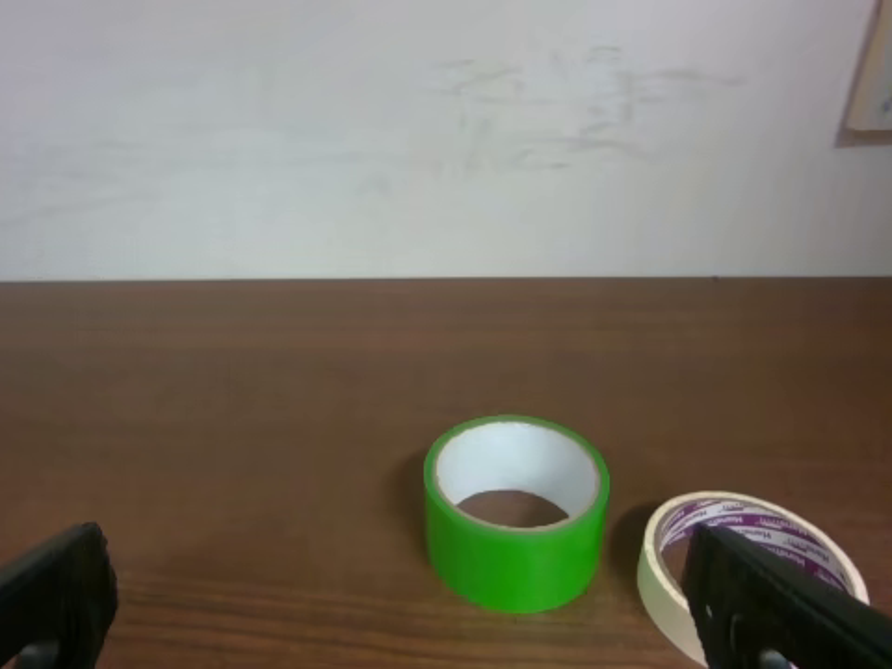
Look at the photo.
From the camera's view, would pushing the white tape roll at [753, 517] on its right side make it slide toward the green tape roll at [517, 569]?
yes
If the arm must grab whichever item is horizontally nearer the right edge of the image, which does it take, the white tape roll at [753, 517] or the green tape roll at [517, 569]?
the white tape roll
